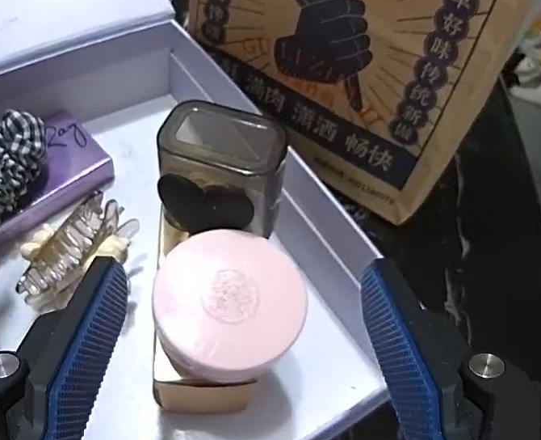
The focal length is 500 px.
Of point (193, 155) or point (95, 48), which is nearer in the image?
point (193, 155)

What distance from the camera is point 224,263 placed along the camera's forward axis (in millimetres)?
163

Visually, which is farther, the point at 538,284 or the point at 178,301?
the point at 538,284

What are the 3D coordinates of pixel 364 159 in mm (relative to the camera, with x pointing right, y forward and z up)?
(48, 249, 30)

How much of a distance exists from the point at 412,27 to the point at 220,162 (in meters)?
0.10

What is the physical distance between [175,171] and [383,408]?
0.454ft

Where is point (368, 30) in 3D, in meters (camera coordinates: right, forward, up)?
(0.043, 0.200, 0.080)

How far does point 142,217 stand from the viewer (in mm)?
249

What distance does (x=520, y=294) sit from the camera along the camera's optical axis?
251mm

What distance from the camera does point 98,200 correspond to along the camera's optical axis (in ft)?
0.64

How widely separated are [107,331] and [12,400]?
1.22 inches

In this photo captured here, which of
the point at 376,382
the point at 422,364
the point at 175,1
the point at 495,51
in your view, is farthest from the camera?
the point at 175,1

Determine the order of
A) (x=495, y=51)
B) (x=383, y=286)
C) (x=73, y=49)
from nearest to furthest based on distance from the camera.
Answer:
(x=383, y=286), (x=495, y=51), (x=73, y=49)

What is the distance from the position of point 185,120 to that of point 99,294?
0.280 feet

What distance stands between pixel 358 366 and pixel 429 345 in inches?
5.30

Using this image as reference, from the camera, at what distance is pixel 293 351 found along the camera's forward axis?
0.22m

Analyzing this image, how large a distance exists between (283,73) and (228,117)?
0.08m

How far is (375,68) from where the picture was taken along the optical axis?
210mm

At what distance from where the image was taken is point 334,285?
22.0cm

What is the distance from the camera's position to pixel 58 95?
25.5 cm

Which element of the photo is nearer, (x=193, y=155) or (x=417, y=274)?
(x=193, y=155)

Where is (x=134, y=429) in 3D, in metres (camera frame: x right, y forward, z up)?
(-0.054, 0.190, -0.089)

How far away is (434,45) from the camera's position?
0.614 feet
